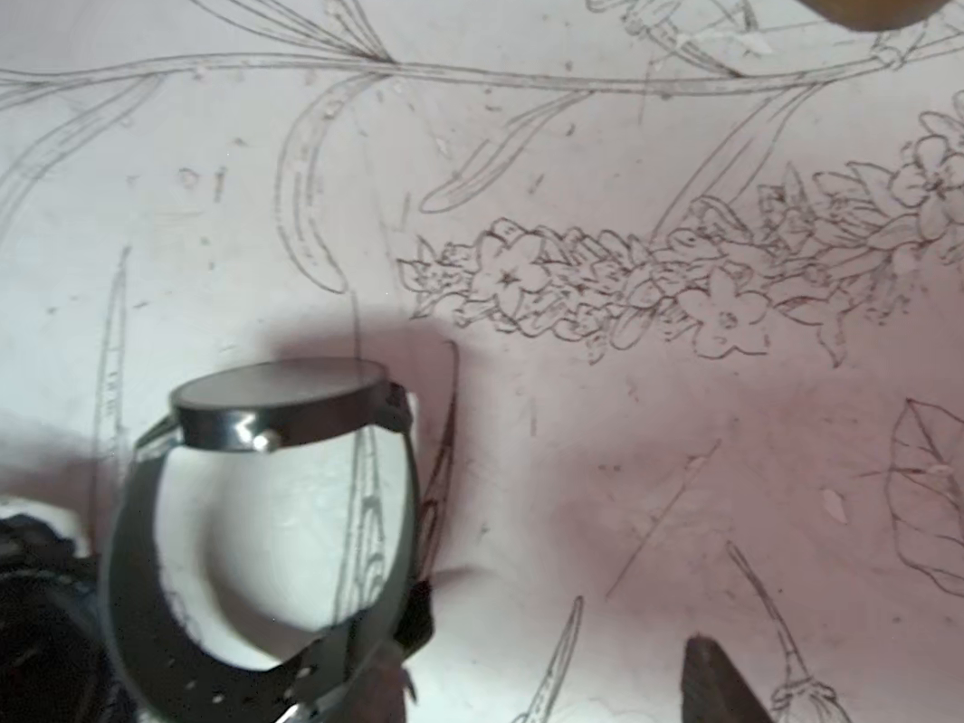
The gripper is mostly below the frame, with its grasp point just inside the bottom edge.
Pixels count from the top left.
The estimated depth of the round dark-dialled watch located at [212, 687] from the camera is 5.0 inches.
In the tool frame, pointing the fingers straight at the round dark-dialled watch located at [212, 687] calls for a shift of 2.8 inches to the left and 1.2 inches down.
